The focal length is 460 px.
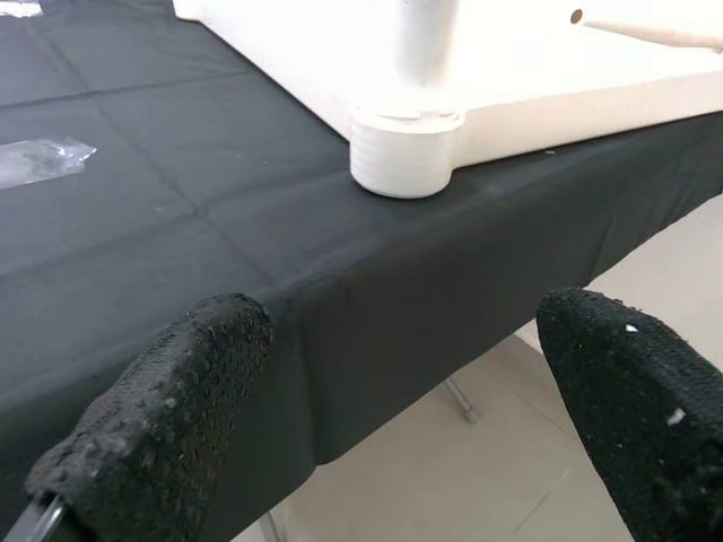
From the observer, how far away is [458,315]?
0.846 feet

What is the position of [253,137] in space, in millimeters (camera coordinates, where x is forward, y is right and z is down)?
(299, -72, -87)

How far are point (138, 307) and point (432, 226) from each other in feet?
0.459

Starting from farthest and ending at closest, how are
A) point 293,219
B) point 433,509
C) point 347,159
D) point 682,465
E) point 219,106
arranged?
1. point 433,509
2. point 219,106
3. point 347,159
4. point 293,219
5. point 682,465

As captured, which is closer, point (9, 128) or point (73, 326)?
point (73, 326)

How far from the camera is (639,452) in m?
0.068

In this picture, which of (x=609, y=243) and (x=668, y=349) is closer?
(x=668, y=349)

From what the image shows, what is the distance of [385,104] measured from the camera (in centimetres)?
21.7

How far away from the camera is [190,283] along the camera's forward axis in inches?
7.58

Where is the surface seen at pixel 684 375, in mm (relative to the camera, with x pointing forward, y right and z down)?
(64, 45, 15)

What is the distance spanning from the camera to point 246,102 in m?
0.343

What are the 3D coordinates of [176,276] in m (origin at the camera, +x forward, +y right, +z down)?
(0.196, -0.080, 0.002)

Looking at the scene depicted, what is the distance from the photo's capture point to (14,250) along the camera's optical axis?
7.89 inches

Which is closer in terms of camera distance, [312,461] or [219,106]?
[312,461]

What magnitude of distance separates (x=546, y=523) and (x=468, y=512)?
0.132 m

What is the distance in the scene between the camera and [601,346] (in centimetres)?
7.7

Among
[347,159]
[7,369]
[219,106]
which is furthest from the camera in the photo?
[219,106]

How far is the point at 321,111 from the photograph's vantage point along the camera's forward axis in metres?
0.313

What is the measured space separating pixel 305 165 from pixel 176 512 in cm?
23.1

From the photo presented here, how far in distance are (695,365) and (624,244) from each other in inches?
13.44

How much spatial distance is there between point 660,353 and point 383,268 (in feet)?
0.500

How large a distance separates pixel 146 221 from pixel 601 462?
0.704 ft

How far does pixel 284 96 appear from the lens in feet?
1.165
